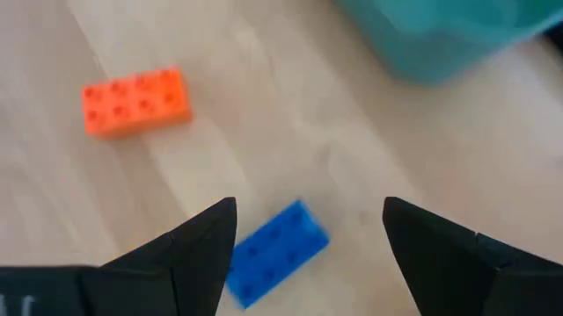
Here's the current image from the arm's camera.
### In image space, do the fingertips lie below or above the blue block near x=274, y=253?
above

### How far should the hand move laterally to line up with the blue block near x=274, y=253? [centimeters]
1.5 cm to the left

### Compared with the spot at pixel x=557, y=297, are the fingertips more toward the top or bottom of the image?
top

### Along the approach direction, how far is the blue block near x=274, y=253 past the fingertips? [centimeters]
3.8 cm

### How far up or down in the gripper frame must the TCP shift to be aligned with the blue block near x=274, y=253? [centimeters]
5.2 cm down

